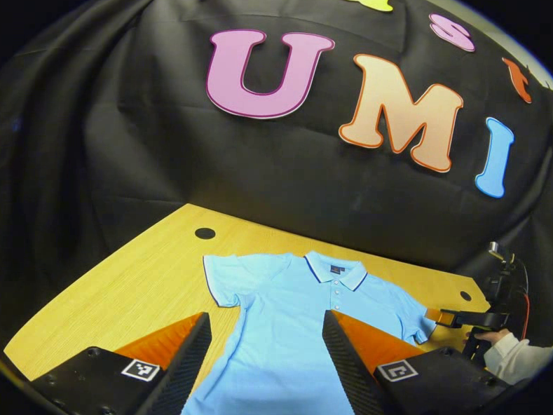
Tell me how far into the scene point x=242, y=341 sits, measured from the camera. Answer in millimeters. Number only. 269
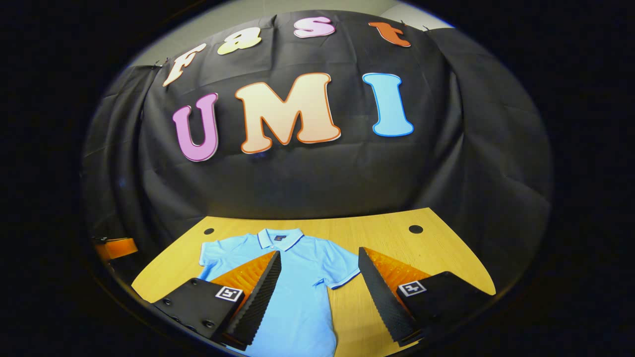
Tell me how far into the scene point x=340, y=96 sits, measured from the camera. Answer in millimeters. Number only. 490
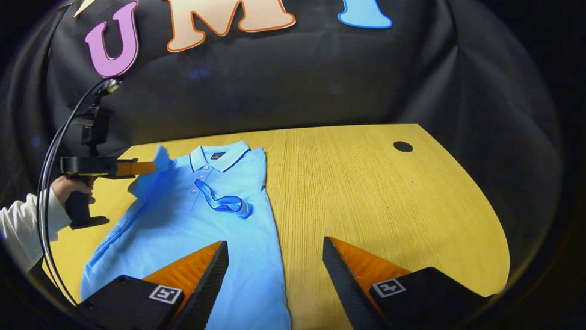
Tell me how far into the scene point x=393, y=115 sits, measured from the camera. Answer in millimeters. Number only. 571
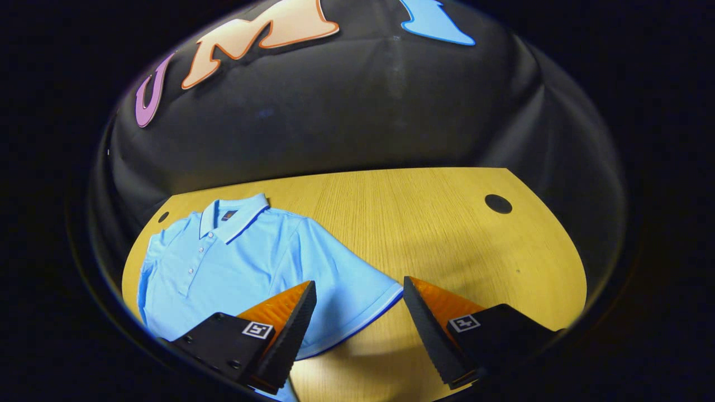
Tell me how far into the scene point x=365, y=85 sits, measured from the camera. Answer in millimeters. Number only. 247
